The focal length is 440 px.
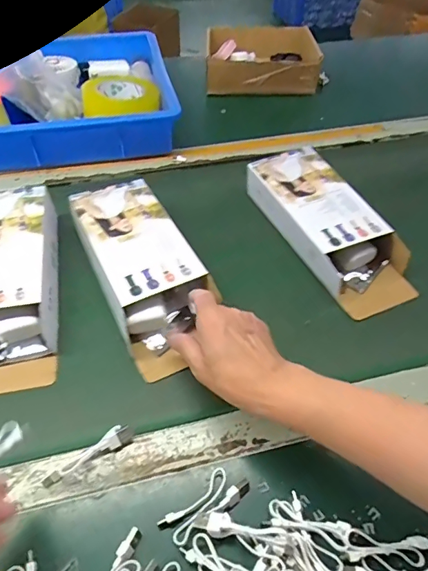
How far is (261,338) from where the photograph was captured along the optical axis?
386 mm

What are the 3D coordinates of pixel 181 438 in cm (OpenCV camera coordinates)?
(-2.9, 14.0, 40.4)

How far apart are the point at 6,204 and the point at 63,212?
0.08 metres

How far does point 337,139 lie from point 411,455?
22.19 inches

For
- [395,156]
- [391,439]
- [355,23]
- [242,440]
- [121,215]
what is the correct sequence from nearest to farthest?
[391,439] → [242,440] → [121,215] → [395,156] → [355,23]

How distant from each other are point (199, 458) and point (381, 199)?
57.7 centimetres

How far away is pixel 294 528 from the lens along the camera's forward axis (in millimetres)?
346

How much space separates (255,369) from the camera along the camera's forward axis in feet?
1.18

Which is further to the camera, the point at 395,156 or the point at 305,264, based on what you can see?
the point at 395,156

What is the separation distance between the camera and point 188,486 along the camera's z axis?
0.37 m

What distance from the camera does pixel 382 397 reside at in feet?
1.06

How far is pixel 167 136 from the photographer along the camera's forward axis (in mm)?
648

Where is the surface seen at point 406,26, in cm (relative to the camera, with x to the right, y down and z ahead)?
(92.3, -123.6, 211.6)

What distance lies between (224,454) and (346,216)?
30.7 cm

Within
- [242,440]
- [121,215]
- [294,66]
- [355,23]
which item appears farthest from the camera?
[355,23]

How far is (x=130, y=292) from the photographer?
17.87 inches

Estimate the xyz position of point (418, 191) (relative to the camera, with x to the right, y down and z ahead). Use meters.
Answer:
(0.327, -0.150, 0.707)

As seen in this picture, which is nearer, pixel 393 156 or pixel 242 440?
pixel 242 440

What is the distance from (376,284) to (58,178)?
1.538 ft

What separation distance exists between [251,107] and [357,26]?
2059 millimetres

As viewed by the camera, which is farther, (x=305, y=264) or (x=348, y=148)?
(x=348, y=148)

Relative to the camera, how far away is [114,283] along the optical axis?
0.46m

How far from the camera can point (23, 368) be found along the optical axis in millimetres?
451
